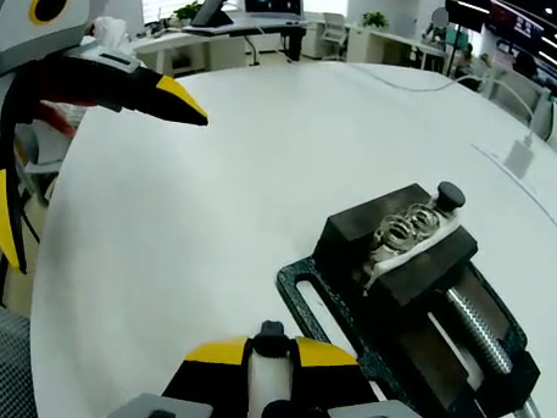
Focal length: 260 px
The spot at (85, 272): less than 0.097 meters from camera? nope
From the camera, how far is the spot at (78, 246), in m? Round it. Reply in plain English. Estimated at 0.16 meters.
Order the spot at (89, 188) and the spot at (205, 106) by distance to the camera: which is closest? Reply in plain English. Going with the spot at (89, 188).
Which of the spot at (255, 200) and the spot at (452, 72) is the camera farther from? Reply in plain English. I'd go with the spot at (452, 72).
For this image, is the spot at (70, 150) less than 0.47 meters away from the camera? yep
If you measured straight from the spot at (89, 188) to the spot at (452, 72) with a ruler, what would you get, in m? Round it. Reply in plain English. It's about 4.66 meters.
